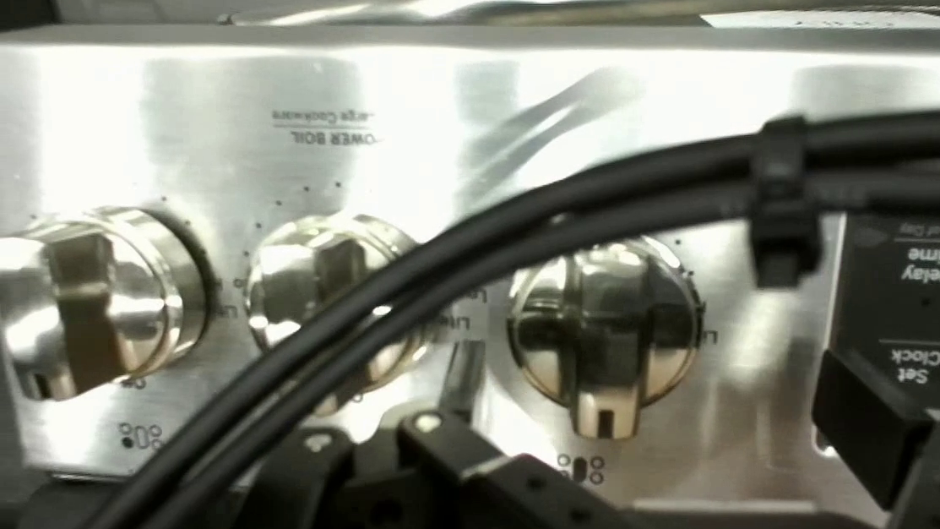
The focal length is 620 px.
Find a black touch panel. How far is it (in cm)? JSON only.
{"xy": [937, 287], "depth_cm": 16.2}
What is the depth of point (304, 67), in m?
0.161
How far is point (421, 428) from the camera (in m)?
0.114
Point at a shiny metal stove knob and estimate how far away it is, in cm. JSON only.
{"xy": [609, 329], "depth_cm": 14.3}
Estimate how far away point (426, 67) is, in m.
0.158
